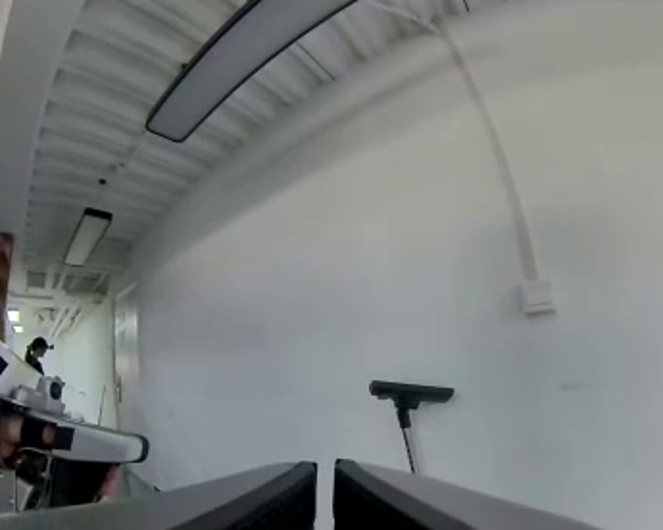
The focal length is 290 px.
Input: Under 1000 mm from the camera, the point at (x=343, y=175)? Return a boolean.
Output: false
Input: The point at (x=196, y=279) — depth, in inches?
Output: 76.2
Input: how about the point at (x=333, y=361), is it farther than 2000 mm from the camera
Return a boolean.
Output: false
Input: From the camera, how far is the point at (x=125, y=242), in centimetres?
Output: 305.2
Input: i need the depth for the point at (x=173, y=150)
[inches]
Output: 73.1
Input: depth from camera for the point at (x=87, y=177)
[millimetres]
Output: 1844
